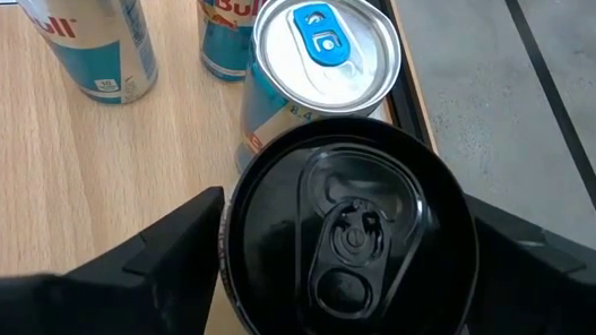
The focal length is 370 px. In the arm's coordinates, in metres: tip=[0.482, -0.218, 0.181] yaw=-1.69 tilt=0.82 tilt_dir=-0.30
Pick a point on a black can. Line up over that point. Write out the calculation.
Black can: at (345, 225)
Spot straight below the gripper: (328, 210)
Offset right in the picture ≈ -0.005 m (measured in the arm's xy plane; from this camera angle, the point appears right of the landing spot)
Offset up in the picture ≈ -0.012 m
Picture right, in the arm's axes = (cos(yaw), sin(yaw)) = (cos(-1.69), sin(-1.69)) = (-0.119, -0.993)
Picture up, in the arm's axes = (-sin(yaw), cos(yaw)) = (0.993, -0.119)
Move = offset right * picture right + offset up * picture up = -0.005 * (-0.119, -0.993) + (-0.012) * (0.993, -0.119) = (-0.011, 0.006) m
Target = tip + move = (0.482, -0.218) + (-0.011, 0.006) = (0.471, -0.212) m
Length of the move = sqrt((-0.011)^2 + 0.006^2) = 0.013 m
Lined up already (within 0.02 m)? 0.013 < 0.02, so yes
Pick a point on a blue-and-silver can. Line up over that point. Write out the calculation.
Blue-and-silver can: at (321, 40)
Spot straight below the gripper: (328, 210)
Offset right in the picture ≈ -0.003 m
Offset up in the picture ≈ 0.057 m
Picture right, in the arm's axes = (cos(yaw), sin(yaw)) = (cos(-1.69), sin(-1.69)) = (-0.119, -0.993)
Picture up, in the arm's axes = (-sin(yaw), cos(yaw)) = (0.993, -0.119)
Move = offset right * picture right + offset up * picture up = -0.003 * (-0.119, -0.993) + 0.057 * (0.993, -0.119) = (0.057, -0.004) m
Target = tip + move = (0.482, -0.218) + (0.057, -0.004) = (0.539, -0.222) m
Length of the move = sqrt(0.057^2 + (-0.004)^2) = 0.057 m
Lined up already (within 0.02 m)? 0.057 >= 0.02, so no
